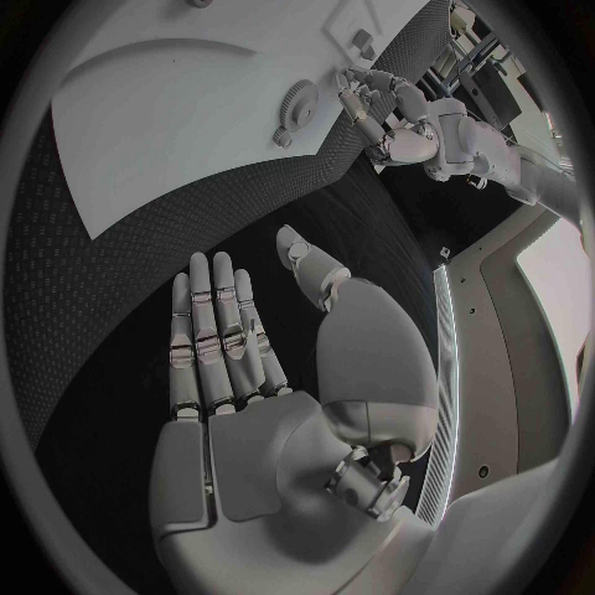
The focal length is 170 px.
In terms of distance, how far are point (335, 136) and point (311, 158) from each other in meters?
0.08

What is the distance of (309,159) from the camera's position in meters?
0.32

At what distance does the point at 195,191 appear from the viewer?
16.1cm

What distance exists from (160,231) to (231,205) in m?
0.12

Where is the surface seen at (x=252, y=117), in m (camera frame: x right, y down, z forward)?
(-0.044, -0.153, 0.135)

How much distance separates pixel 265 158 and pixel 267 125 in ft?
0.17

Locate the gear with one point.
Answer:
(295, 103)

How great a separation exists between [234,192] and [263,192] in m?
0.08

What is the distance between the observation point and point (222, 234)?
277mm

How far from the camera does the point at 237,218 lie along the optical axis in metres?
0.28

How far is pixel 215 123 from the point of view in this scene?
11.0 centimetres

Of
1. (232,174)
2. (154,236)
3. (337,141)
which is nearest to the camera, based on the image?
(154,236)

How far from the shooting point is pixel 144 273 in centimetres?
16.7

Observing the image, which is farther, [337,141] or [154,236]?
[337,141]

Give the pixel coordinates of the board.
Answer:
(174, 113)

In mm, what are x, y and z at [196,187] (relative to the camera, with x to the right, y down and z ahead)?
(-113, -102, 159)

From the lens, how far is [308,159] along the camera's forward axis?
317 mm

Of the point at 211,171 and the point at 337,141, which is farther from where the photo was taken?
the point at 337,141

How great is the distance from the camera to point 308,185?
43.0 centimetres
